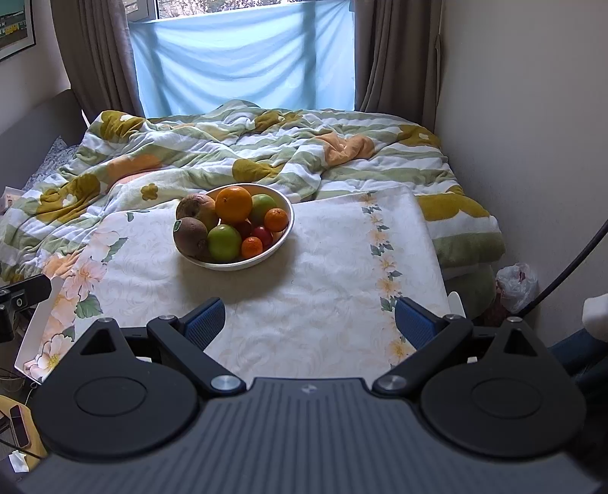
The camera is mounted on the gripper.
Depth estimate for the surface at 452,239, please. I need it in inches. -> Its depth is about 23.3 inches.
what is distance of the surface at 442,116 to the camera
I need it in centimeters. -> Depth: 120.9 centimeters.
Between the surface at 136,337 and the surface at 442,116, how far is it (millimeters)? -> I get 1478 millimeters.
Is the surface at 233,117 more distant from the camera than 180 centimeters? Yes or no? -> No.
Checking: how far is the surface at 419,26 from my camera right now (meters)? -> Looks like 1.030 meters.
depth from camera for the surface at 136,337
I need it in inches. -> About 3.0 inches from the camera.
